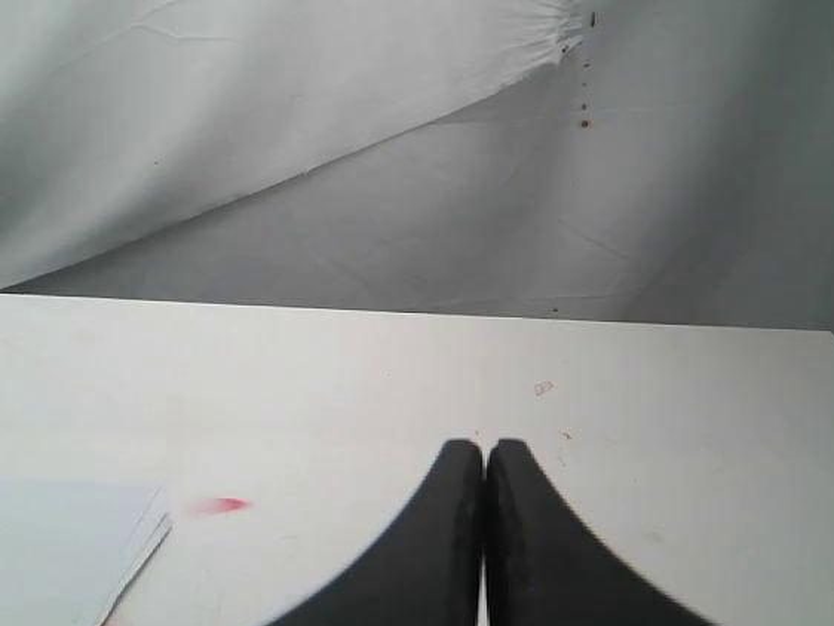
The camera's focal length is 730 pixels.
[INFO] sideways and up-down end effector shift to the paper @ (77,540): left by 211 mm, down by 172 mm
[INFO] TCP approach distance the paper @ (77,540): 233 mm
